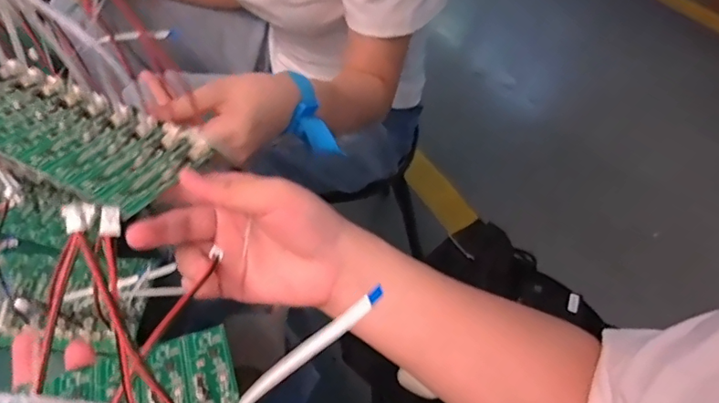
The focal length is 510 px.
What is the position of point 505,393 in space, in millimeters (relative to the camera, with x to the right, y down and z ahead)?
(91, 122, 330)

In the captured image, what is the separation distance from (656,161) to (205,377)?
5.934 feet

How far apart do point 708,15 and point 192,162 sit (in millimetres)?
2048

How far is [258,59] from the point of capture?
77.0cm

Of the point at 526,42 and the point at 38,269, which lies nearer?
the point at 38,269

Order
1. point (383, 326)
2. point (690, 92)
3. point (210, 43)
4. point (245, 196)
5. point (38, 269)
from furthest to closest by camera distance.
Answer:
point (690, 92) → point (210, 43) → point (38, 269) → point (383, 326) → point (245, 196)

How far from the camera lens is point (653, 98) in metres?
1.67

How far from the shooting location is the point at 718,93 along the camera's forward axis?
63.54 inches

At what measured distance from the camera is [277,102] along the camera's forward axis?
38.0 centimetres

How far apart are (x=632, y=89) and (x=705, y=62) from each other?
20.5cm

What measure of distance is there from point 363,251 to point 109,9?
0.51 metres

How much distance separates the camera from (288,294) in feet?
1.02

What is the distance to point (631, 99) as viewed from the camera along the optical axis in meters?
1.68

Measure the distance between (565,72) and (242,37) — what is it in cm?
127.9

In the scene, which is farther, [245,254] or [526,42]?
[526,42]

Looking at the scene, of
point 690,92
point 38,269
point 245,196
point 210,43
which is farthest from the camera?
point 690,92

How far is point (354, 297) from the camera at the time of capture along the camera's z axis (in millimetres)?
318

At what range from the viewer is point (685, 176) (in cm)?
170.0

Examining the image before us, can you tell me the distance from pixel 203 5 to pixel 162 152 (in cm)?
46.2

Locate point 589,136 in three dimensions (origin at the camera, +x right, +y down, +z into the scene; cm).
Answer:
(75.1, -21.2, 175.0)

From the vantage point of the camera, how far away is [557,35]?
1661 millimetres

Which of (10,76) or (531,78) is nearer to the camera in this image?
(10,76)

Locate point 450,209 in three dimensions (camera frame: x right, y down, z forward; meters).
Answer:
(0.244, 0.023, 1.428)
